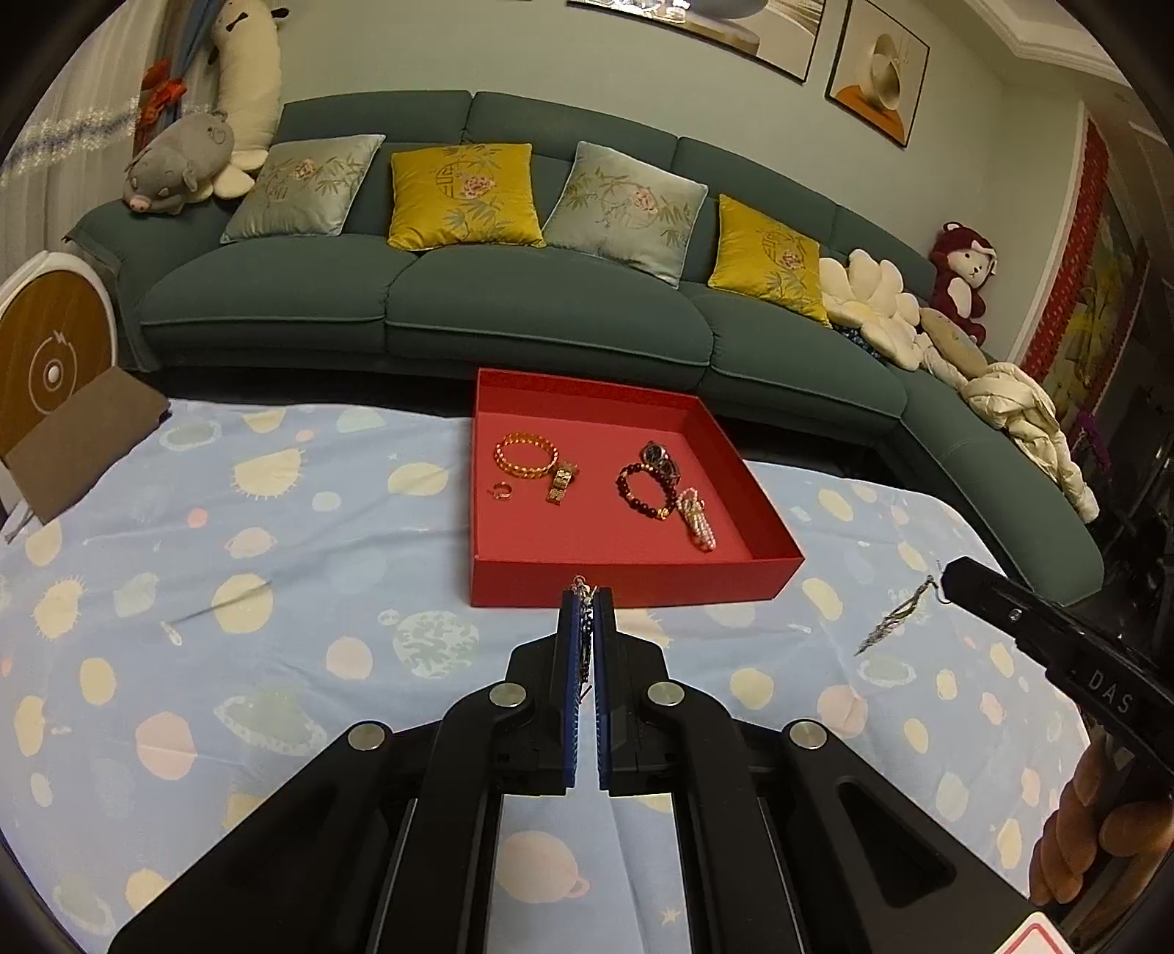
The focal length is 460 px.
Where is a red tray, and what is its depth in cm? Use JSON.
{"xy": [532, 544], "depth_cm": 33.5}
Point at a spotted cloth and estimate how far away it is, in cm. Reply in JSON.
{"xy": [258, 584], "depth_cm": 23.9}
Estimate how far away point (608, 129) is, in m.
1.149
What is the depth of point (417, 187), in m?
0.962
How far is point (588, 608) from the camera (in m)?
0.124
